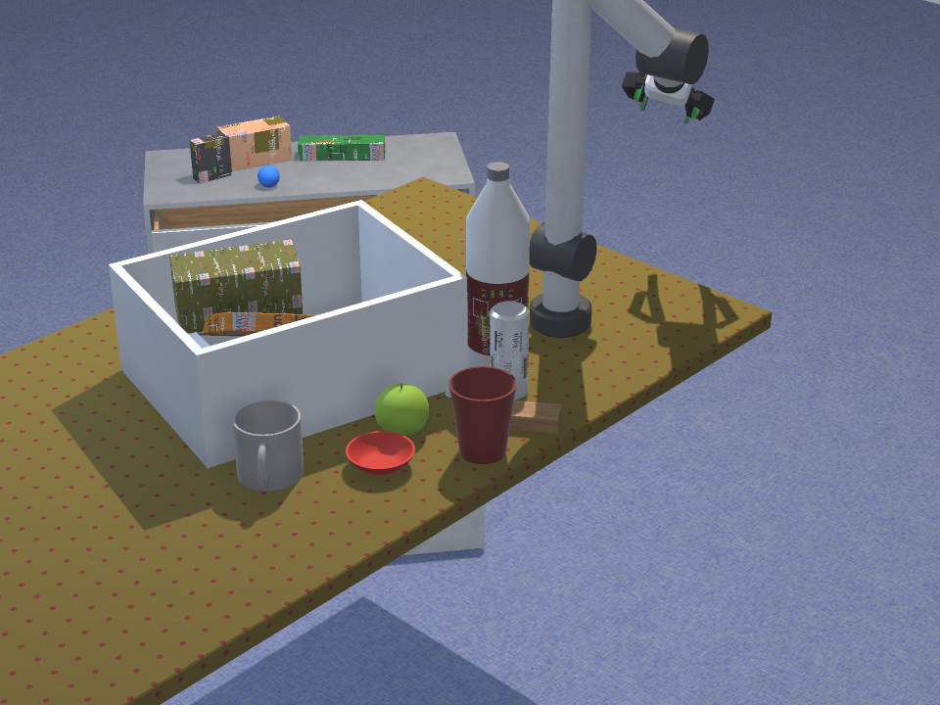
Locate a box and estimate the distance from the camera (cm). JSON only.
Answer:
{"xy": [236, 282], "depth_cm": 225.8}

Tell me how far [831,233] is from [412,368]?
2.683 meters

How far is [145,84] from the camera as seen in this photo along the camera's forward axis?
575.9 cm

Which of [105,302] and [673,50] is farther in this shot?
[105,302]

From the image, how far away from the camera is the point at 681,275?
4.494m

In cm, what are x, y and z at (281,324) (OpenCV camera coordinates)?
(-25.1, -3.7, 222.7)

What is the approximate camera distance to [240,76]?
582.2 cm

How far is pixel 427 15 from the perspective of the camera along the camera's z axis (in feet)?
20.977

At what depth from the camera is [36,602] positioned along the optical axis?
76.31 inches

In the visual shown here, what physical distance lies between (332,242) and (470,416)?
1.550ft

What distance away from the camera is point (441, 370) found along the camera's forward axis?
232.5 cm

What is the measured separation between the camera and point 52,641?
187.7 centimetres

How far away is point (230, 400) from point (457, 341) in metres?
0.344

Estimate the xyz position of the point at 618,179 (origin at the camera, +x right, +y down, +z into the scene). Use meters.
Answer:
(0.449, -0.523, 5.046)

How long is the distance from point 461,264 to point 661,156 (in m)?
2.628

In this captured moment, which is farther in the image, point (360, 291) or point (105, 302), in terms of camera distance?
point (105, 302)

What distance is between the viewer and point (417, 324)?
89.25 inches

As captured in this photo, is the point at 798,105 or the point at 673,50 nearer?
the point at 673,50

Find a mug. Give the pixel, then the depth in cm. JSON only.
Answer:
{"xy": [268, 445], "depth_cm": 210.0}
